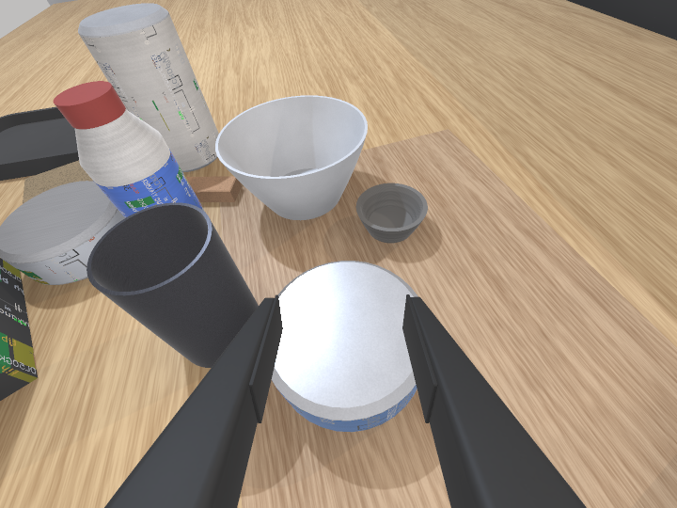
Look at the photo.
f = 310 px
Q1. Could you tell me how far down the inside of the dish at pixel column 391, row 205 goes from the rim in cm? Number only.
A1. 1.6

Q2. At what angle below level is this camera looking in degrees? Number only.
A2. 51

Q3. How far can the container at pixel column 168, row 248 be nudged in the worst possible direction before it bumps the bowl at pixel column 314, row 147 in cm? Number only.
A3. 5.0

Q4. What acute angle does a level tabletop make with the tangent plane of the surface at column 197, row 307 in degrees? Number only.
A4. 90

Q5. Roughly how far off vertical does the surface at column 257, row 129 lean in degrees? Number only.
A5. 20

